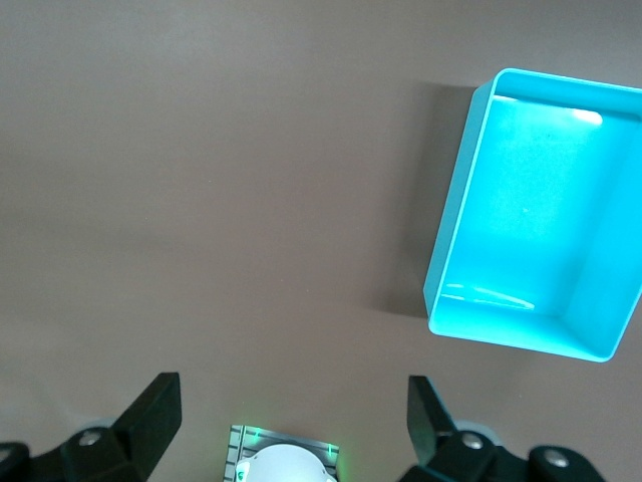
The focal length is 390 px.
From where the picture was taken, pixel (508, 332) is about 52.2 centimeters away.
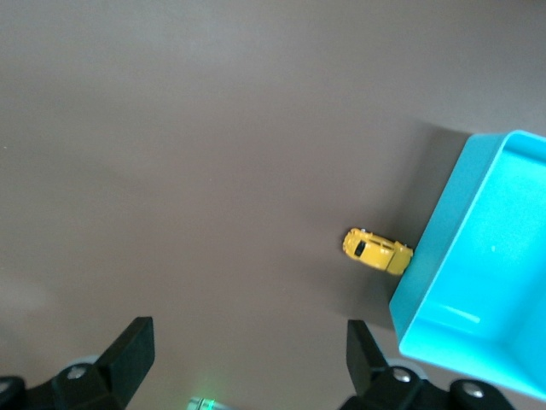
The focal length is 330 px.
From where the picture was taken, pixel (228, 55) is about 46.3 centimeters away.
